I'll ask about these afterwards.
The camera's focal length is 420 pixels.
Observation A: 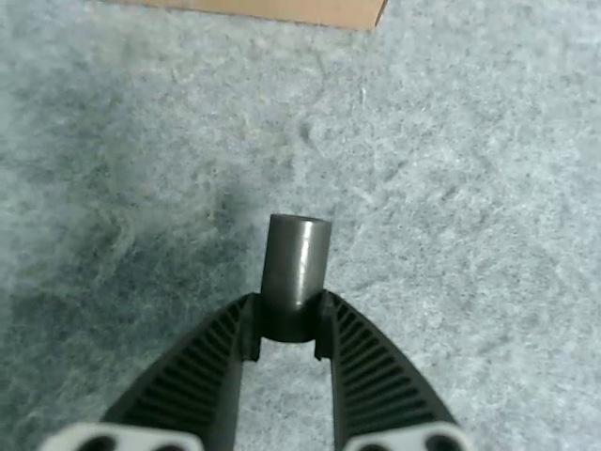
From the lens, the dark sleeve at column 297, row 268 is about 12.1 centimetres away.
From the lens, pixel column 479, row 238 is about 19.2 centimetres away.
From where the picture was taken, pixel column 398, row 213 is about 19.0 centimetres away.
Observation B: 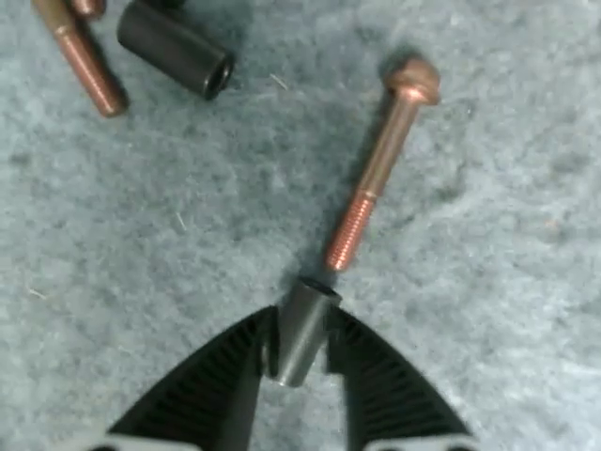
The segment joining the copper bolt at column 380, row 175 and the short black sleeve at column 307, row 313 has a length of 4.9 centimetres.
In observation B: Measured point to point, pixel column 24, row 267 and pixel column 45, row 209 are 2.1 centimetres apart.
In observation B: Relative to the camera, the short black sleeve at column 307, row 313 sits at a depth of 12.4 centimetres.
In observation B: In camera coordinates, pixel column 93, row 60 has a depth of 12.9 centimetres.
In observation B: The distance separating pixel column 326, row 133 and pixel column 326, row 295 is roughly 5.2 centimetres.
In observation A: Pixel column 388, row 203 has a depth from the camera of 19.1 centimetres.
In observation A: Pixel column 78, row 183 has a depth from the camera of 17.5 centimetres.
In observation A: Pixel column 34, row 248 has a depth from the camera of 16.4 centimetres.
